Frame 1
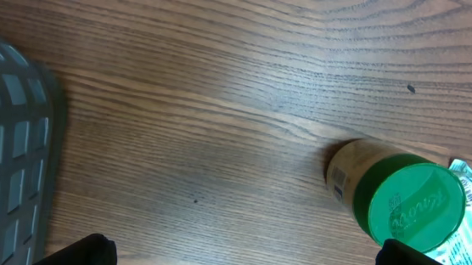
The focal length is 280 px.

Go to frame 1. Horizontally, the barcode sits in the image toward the right.
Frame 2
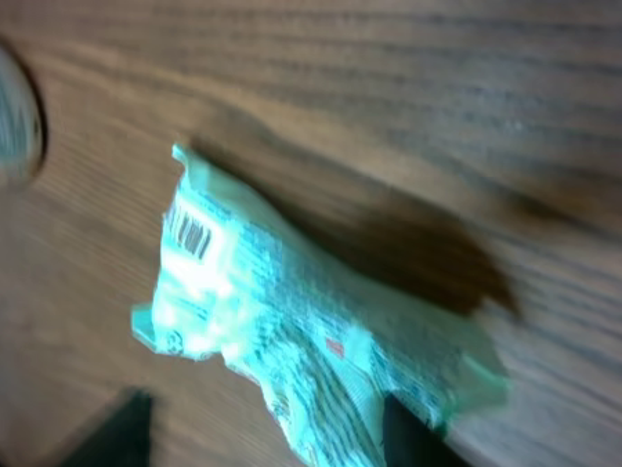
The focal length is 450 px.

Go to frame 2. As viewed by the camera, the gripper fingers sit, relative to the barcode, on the right.
